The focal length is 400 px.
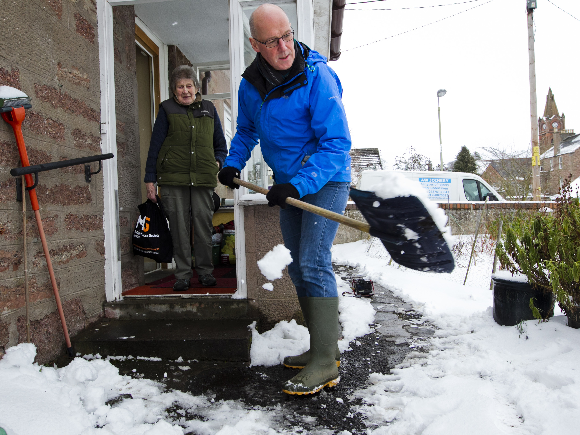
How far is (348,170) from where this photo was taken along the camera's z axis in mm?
2141

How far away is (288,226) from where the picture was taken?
2.27 m

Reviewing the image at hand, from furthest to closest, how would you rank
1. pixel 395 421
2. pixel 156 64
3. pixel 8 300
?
pixel 156 64
pixel 8 300
pixel 395 421

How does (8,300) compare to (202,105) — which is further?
(202,105)

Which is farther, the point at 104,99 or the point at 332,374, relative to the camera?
the point at 104,99

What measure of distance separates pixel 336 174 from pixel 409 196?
392 millimetres

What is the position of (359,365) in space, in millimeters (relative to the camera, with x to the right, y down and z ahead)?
(437, 933, 2534)

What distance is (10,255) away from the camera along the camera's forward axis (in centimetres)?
217

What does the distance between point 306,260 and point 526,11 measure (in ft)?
49.1

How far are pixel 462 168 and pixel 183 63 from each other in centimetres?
2706

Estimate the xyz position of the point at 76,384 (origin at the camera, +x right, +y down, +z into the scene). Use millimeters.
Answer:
(-1148, 899, 2127)

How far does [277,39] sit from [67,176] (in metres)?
1.73

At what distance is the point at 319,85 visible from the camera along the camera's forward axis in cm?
197

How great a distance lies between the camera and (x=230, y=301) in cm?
301

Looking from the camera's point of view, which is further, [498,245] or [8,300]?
[498,245]

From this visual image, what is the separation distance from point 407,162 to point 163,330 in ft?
54.8

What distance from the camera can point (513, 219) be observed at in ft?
18.0

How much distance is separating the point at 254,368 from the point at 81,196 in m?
1.70

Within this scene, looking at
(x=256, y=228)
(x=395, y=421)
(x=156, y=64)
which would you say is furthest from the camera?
(x=156, y=64)

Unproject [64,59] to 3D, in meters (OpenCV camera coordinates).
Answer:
(-1.55, -1.08, 2.71)

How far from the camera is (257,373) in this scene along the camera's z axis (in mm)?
2411

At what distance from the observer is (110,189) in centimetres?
312

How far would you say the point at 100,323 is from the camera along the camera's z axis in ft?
9.62
